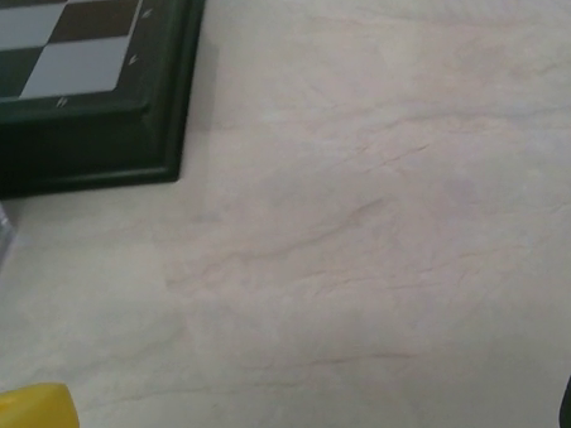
Which is the far one, the surface at <32, 421> or the surface at <130, 320>?

The surface at <130, 320>

From this vantage point, how far off is the surface at <244, 22>?

314mm

camera to the surface at <23, 143> distance pls

212mm

between the surface at <313, 77> and the surface at <523, 126> which is further from camera

The surface at <313, 77>

What distance separates the surface at <68, 58> from the camera?

230mm

